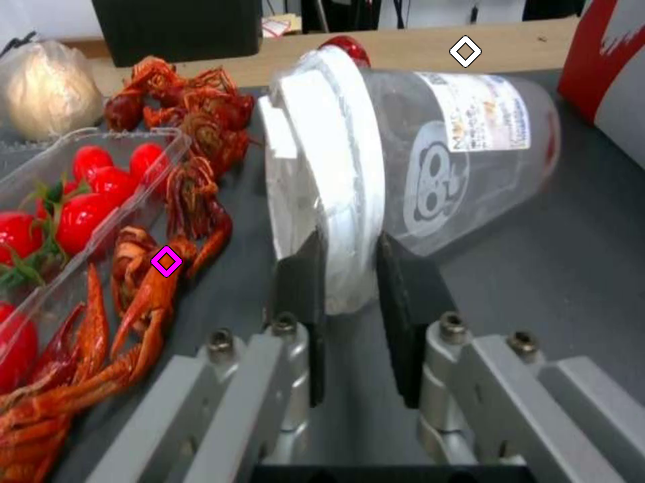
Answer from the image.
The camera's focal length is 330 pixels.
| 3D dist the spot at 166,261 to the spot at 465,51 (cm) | 47 |
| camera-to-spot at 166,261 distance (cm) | 15 |
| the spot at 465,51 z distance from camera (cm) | 47 |
